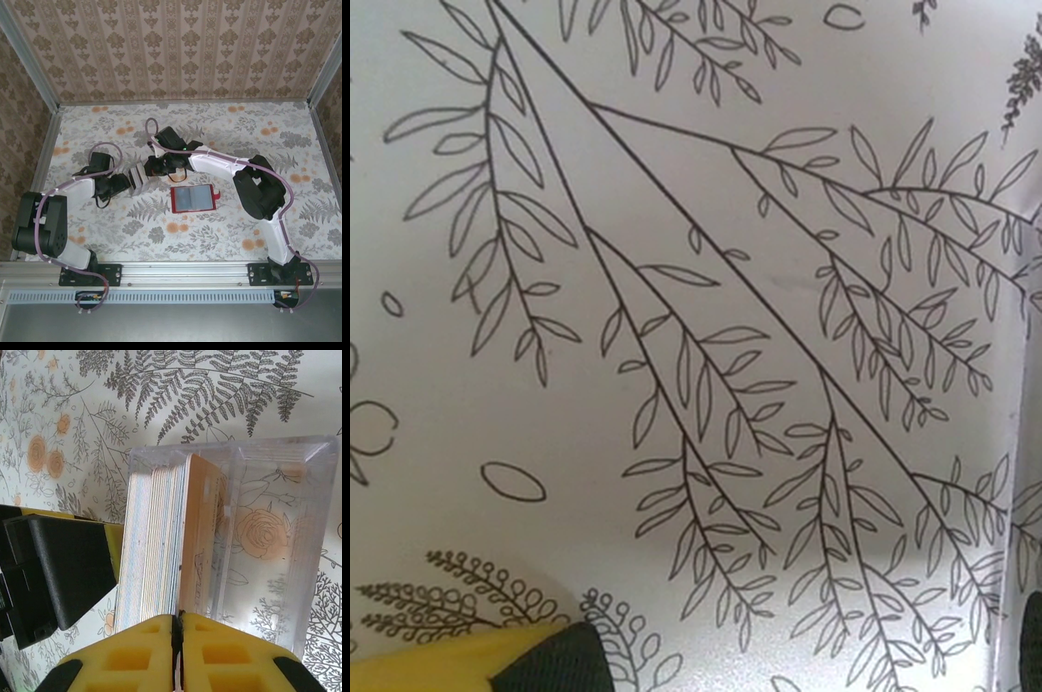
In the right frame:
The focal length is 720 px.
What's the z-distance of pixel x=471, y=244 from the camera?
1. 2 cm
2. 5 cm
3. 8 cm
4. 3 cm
3
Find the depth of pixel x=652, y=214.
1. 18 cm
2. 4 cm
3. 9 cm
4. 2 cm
3
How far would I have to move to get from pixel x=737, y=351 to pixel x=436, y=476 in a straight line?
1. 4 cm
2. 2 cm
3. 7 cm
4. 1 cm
1
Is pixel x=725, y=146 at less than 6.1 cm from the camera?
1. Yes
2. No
2
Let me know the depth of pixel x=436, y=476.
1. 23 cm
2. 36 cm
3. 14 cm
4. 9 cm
4
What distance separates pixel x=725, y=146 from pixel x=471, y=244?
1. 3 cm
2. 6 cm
1
